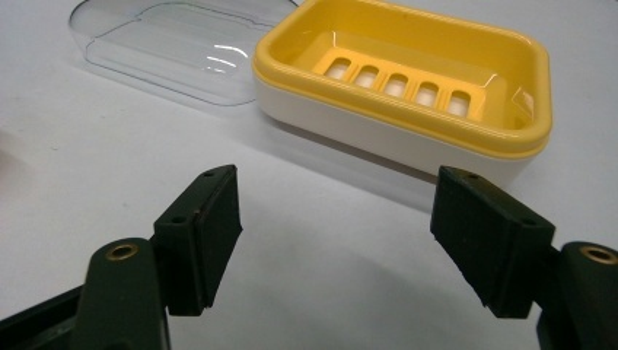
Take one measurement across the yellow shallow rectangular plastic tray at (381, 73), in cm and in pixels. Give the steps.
Actual span ≈ 12.2 cm
Edges: (256, 53), (550, 119)
Span in the image = √((550 − 256)² + (119 − 53)²) = 301 px
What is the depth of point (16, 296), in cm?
10.8
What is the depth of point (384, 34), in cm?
18.6
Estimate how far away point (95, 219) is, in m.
0.13
